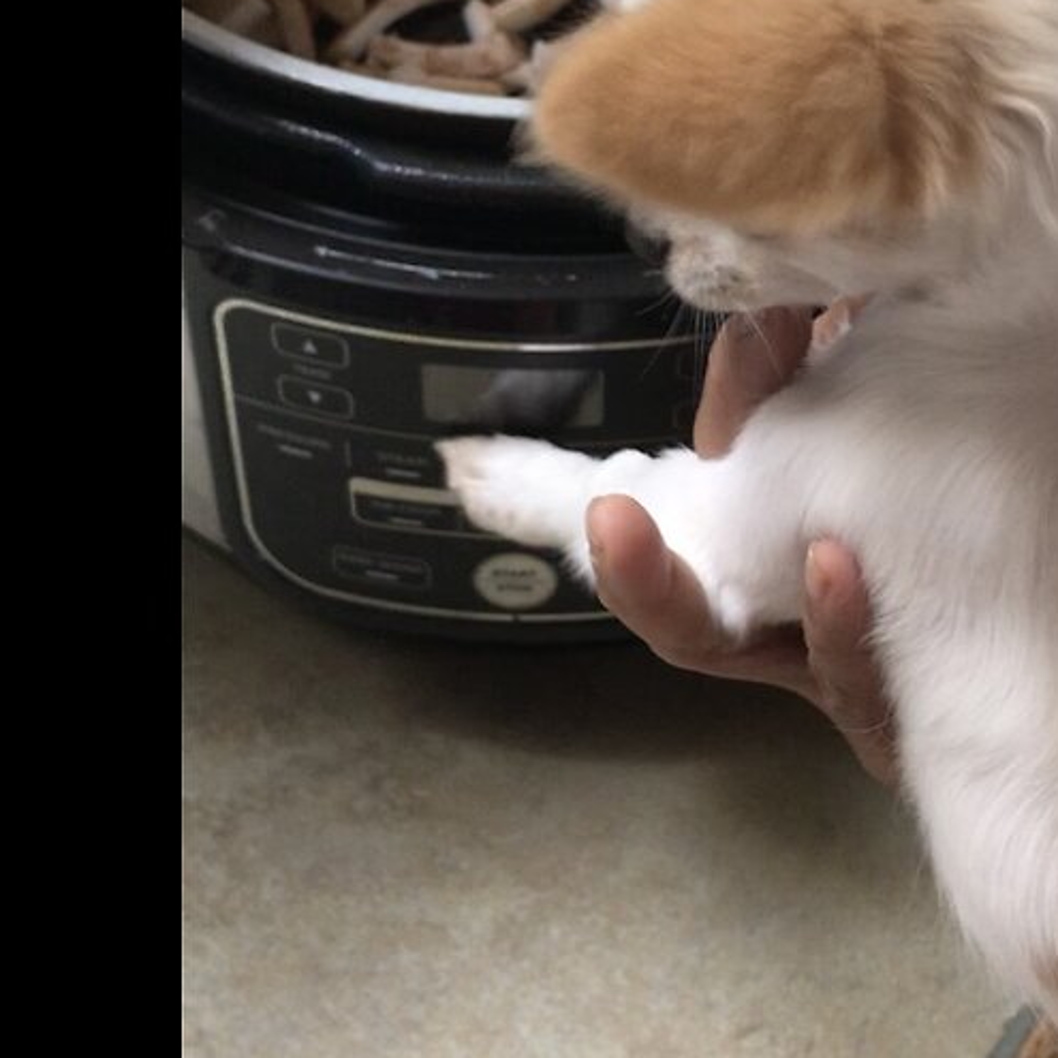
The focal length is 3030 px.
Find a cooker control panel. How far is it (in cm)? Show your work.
Location: (383, 464)
Edges: (236, 454), (685, 439)
Size in the image = sqrt((685 - 236)**2 + (454 - 439)**2) = 449 px
Real size ~ 17.0 cm
Depth = focal length * real size / size in the image = 3030 * 17.0 / 449 = 114.7 cm
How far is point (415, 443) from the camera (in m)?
1.144
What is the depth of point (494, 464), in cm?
111.5
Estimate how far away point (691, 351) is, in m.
1.129
